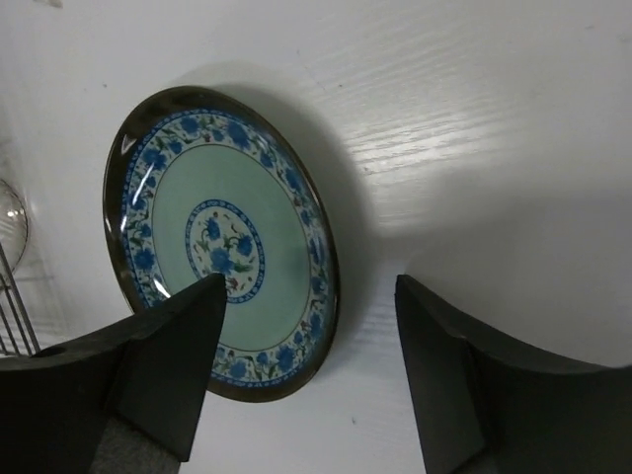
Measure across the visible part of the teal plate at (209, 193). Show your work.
True size ≈ 14.8 cm
Edges: (160, 93), (282, 397)
Apparent size = √((282 - 160)² + (397 - 93)²) = 328 px
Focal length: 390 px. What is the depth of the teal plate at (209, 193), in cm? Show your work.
Depth = focal length · true size / apparent size = 390 · 14.8 / 328 = 17.6 cm
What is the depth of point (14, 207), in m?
0.307
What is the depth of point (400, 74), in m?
0.130
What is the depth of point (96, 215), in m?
0.250
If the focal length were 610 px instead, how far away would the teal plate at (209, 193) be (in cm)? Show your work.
Depth = focal length · true size / apparent size = 610 · 14.8 / 328 = 27.5 cm
